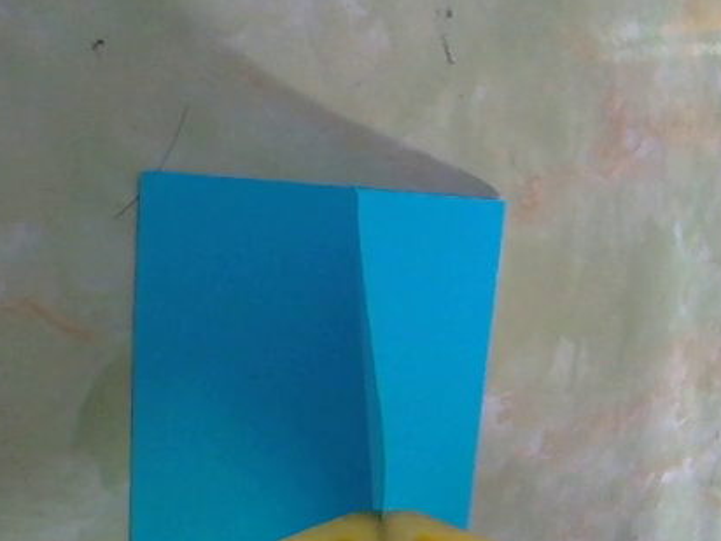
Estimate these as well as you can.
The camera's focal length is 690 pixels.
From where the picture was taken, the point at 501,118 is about 0.170 meters away.
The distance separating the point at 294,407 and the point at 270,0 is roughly 0.071 meters.
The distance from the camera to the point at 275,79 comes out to 0.122 meters.
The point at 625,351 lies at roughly 0.242 meters from the camera.
